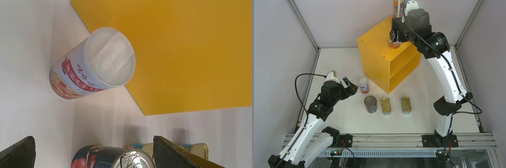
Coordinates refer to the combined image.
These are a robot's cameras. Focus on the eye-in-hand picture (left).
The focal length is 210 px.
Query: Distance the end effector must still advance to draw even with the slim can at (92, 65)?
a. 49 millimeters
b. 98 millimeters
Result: b
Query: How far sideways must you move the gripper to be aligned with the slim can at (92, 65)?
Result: left 2 millimeters
